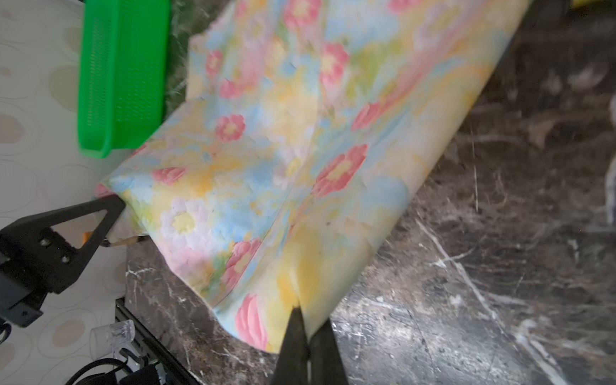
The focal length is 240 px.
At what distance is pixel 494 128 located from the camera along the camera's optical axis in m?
0.171

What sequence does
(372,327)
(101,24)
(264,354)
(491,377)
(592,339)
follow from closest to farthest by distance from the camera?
1. (592,339)
2. (491,377)
3. (372,327)
4. (264,354)
5. (101,24)

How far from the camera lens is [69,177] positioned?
1.907ft

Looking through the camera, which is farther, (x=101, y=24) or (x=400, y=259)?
(x=101, y=24)

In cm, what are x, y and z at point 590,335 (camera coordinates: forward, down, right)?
(14.4, 8.0, 17.0)

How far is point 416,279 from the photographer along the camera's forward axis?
20.4cm

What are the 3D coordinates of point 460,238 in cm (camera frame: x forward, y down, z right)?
(18.4, 3.3, 11.7)

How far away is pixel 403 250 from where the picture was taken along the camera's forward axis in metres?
0.210

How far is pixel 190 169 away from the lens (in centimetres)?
25.1

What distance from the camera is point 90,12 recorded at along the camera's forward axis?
53.6 cm

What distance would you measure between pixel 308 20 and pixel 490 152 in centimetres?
21.4

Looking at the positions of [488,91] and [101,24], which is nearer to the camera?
[488,91]

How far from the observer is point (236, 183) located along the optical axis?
246mm

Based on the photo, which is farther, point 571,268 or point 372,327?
point 372,327

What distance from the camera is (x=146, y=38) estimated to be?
1.472ft

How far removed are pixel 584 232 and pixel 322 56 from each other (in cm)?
23.6

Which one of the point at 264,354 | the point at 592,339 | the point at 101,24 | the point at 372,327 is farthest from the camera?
the point at 101,24

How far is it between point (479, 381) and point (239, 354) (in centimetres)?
29.2

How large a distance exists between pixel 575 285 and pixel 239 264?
238mm

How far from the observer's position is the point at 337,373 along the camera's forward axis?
0.064 m

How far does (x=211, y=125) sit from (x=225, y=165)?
0.099 m

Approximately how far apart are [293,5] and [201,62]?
0.201 m

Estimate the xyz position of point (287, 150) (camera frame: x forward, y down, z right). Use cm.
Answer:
(25.8, -4.2, -2.2)
